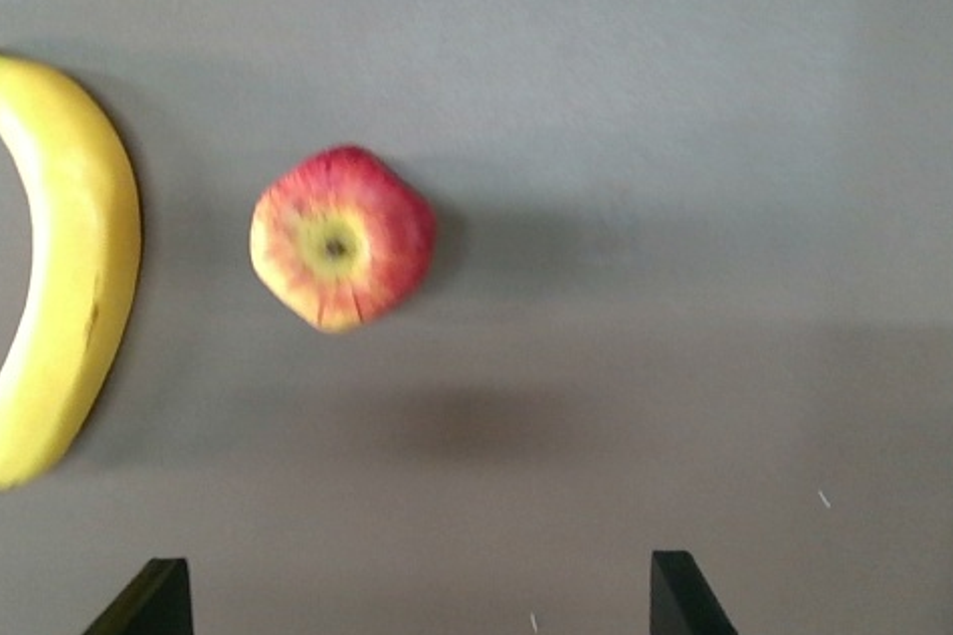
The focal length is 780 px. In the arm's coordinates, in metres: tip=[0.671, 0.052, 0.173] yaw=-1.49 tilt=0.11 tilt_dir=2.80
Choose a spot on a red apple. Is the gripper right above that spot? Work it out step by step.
Red apple: at (340, 234)
Spot straight below the gripper: (469, 341)
Gap right in the image ≈ -0.044 m
Gap up in the image ≈ 0.056 m
Image right, in the arm's axes = (cos(yaw), sin(yaw)) = (cos(-1.49), sin(-1.49)) = (0.081, -0.997)
Image up, in the arm's axes = (-sin(yaw), cos(yaw)) = (0.997, 0.081)
Move = gap right × image right + gap up × image up = -0.044 × (0.081, -0.997) + 0.056 × (0.997, 0.081) = (0.052, 0.048) m
Target = tip + move = (0.671, 0.052) + (0.052, 0.048) = (0.723, 0.100) m
Length of the move = √(0.052² + 0.048²) = 0.071 m
Lined up (within 0.02 m)? 0.071 ≥ 0.02, so no
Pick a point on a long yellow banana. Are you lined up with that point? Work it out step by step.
Long yellow banana: at (63, 147)
Spot straight below the gripper: (469, 341)
Gap right in the image ≈ -0.159 m
Gap up in the image ≈ 0.088 m
Image right, in the arm's axes = (cos(yaw), sin(yaw)) = (cos(-1.49), sin(-1.49)) = (0.081, -0.997)
Image up, in the arm's axes = (-sin(yaw), cos(yaw)) = (0.997, 0.081)
Move = gap right × image right + gap up × image up = -0.159 × (0.081, -0.997) + 0.088 × (0.997, 0.081) = (0.075, 0.166) m
Target = tip + move = (0.671, 0.052) + (0.075, 0.166) = (0.746, 0.218) m
Length of the move = √(0.075² + 0.166²) = 0.182 m
Lined up (within 0.02 m)? 0.182 ≥ 0.02, so no
